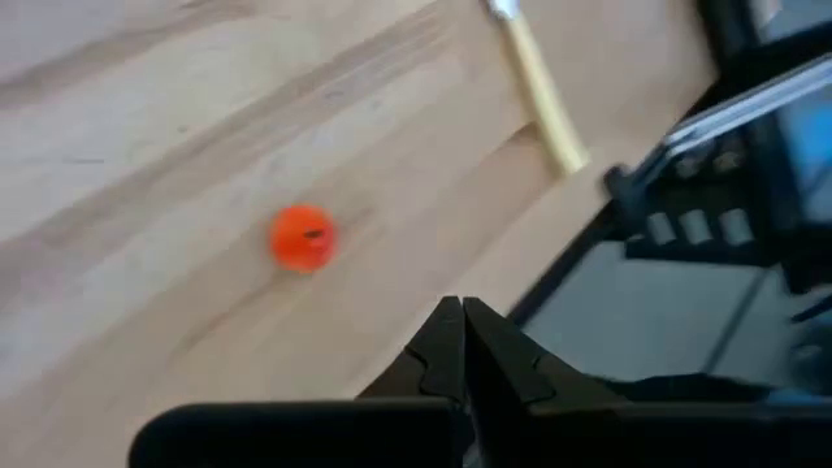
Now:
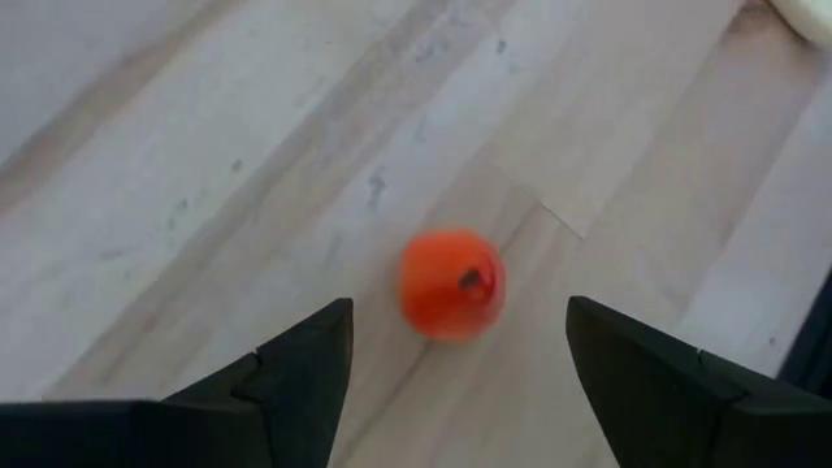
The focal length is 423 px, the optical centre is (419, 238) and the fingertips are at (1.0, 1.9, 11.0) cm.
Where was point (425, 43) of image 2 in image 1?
[331, 87]
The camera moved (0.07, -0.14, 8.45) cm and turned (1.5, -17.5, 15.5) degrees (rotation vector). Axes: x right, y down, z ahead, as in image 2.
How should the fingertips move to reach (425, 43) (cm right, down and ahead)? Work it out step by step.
Match in image 1: (331, 87)
Lens distortion: small
Without the rotation = (331, 87) rotated by (-1.5, 17.5, -15.5) degrees = (426, 114)
Shift in y = 114 − 43 = 71 px
Pixels from centre = 114 − 238 = -124 px
Depth = (focal length × move down − pixels from centre × move ahead) / shift = (423 × (-0.14) − (-124) × 8.45) / 71 = (-59.22 − (-1047.8)) / 71 = 988.58 / 71 = 13.9 cm
Right of the camera = (x − centre x) × depth / focal length = (425 − 419) × 13.9 / 423 = 0.2 cm
Down from the camera = (y − centre y) × depth / focal length = (43 − 238) × 13.9 / 423 = -6.4 cm
Offset = (right, down, depth) − fingertips = (0.2, -6.4, 13.9) − (1.0, 1.9, 11.0) = (-0.8, -8.3, 2.9) cm
Is that point where the fingertips would close? no
